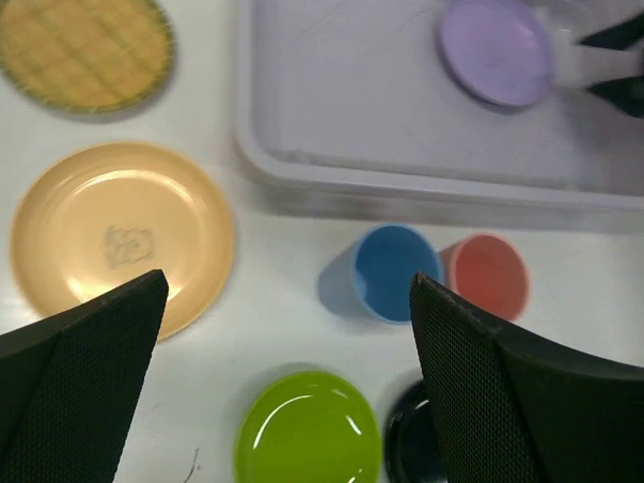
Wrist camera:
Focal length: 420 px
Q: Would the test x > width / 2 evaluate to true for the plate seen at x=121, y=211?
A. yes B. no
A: B.
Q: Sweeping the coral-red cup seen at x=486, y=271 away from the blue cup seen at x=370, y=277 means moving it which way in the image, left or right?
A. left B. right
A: B.
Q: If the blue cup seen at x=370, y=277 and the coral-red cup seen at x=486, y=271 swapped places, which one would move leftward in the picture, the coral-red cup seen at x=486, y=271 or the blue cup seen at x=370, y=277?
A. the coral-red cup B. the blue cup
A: A.
